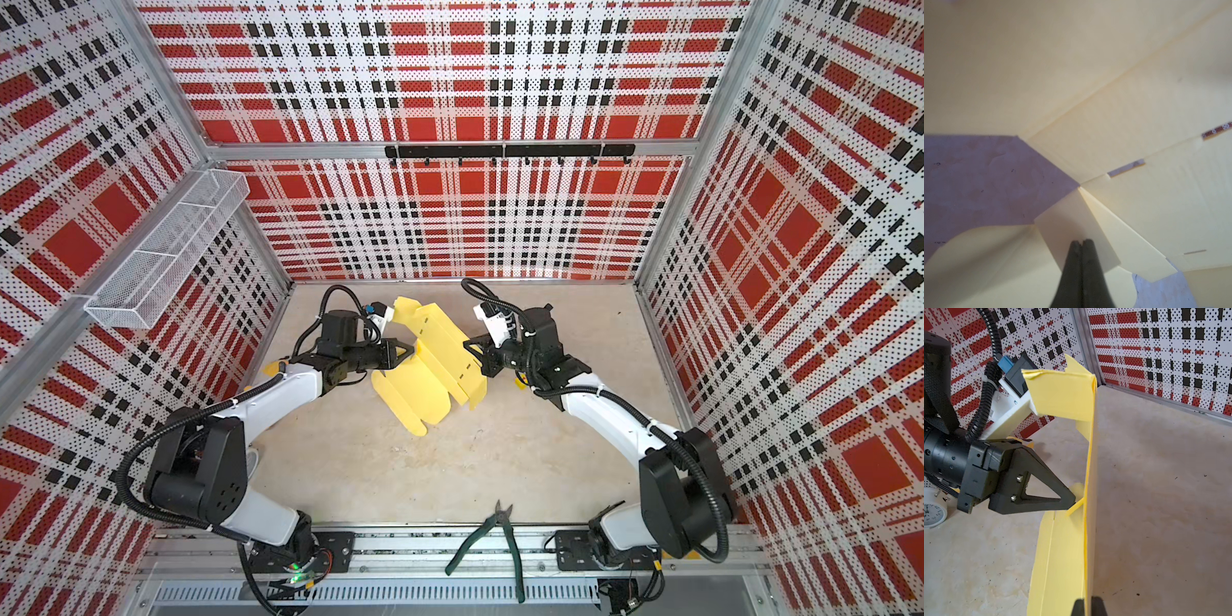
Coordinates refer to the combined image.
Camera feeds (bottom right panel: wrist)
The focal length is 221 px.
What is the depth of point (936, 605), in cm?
40.0
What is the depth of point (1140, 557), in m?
0.338
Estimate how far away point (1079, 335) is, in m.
0.688
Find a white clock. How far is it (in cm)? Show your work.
Location: (925, 513)
Edges: (925, 487), (925, 527)
Apparent span = 527 − 487 = 40 px
Physical span ≈ 9.7 cm
Distance = focal length × physical span ÷ apparent span = 221 × 9.7 ÷ 40 = 53.6 cm
